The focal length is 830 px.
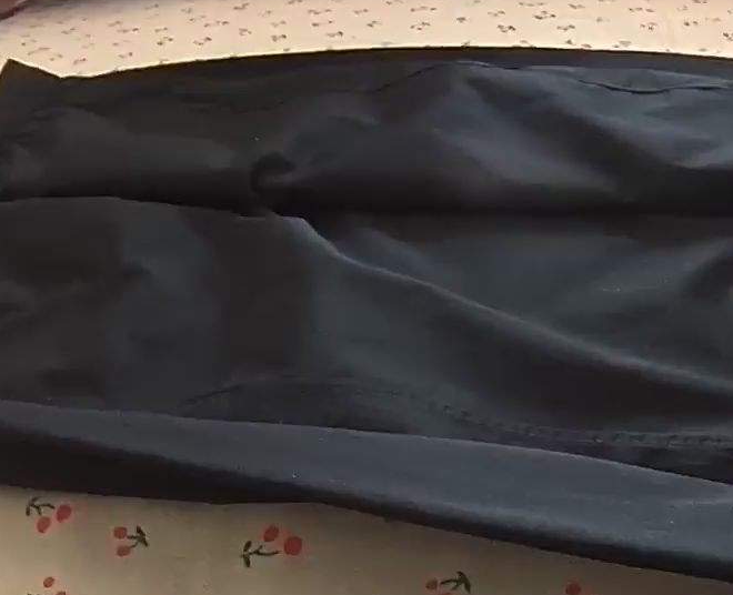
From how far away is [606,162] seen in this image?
347 mm

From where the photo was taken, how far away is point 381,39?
53.0cm

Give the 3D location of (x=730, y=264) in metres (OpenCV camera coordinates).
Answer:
(0.135, -0.015, 0.292)

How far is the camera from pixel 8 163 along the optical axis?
1.358 ft

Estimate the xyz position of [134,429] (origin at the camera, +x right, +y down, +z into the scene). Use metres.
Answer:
(-0.069, 0.037, 0.236)

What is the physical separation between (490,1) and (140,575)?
0.483 meters

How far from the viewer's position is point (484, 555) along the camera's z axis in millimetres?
225

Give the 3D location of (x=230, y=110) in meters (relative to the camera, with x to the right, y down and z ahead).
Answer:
(-0.073, -0.099, 0.426)

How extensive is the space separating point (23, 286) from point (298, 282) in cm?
12.9

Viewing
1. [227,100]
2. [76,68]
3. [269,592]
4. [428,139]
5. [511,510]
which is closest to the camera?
[511,510]

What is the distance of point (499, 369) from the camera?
0.867 feet

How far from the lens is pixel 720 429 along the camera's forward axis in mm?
233

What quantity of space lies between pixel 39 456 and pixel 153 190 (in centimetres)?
16.3

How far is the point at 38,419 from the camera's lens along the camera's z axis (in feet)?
0.807

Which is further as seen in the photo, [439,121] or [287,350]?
[439,121]

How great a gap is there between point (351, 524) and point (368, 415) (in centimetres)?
3.3

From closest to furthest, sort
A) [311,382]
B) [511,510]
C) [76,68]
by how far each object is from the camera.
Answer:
[511,510]
[311,382]
[76,68]

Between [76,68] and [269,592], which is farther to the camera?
[76,68]

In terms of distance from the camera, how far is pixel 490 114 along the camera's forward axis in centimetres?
38.5

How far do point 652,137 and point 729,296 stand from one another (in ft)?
0.342

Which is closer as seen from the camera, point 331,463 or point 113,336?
point 331,463

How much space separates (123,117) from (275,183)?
0.405 ft

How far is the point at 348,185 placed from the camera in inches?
14.10
